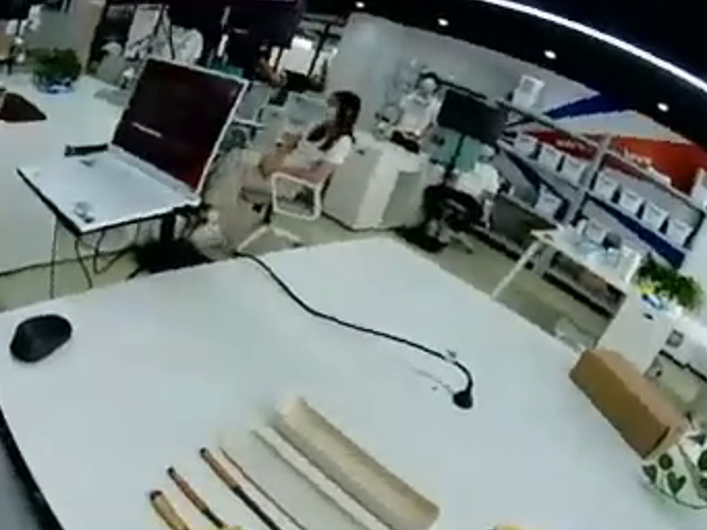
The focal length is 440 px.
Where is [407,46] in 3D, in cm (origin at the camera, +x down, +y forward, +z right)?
(-351.4, 634.1, 82.5)

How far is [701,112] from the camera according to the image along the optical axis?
13.420 feet

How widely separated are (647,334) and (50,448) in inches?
119.68

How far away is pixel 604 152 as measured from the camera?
4823mm

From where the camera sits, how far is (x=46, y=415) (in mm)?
393

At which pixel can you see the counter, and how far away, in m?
(191, 373), 0.552 m

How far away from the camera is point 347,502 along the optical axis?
1.445 feet

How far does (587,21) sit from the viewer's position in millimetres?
3499

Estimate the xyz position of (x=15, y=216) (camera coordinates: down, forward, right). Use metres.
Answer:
(-0.321, 1.688, -1.649)

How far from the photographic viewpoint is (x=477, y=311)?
110.8cm

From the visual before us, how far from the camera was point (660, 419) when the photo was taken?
0.71 meters

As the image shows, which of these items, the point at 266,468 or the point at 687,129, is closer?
the point at 266,468

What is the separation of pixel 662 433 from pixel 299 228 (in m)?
3.15

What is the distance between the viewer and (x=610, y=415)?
813 mm

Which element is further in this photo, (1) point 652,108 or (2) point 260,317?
(1) point 652,108

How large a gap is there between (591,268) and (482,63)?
437.0cm

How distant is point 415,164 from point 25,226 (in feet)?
11.63

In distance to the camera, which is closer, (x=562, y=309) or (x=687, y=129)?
(x=562, y=309)
